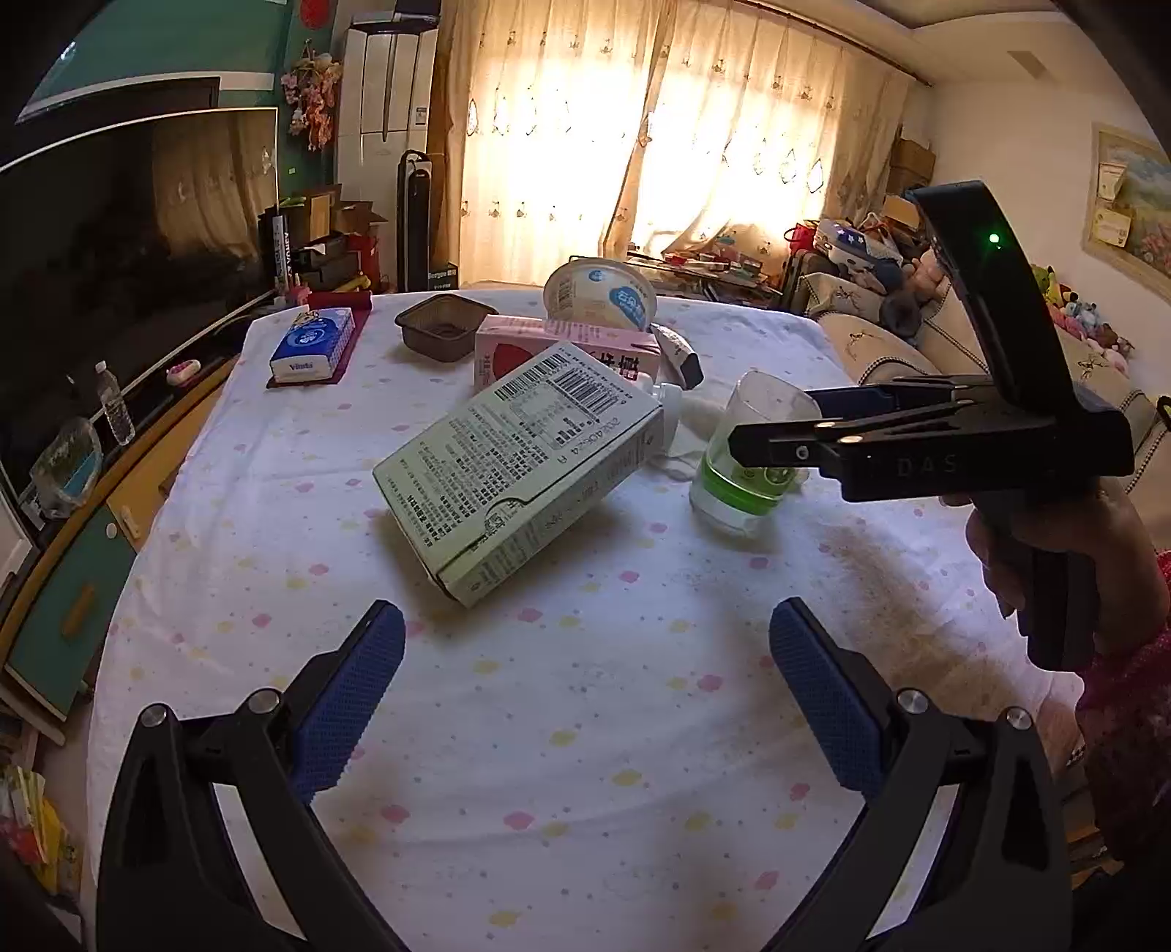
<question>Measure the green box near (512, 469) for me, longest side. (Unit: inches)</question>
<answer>5 inches</answer>
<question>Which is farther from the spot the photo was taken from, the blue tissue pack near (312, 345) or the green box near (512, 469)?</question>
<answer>The blue tissue pack</answer>
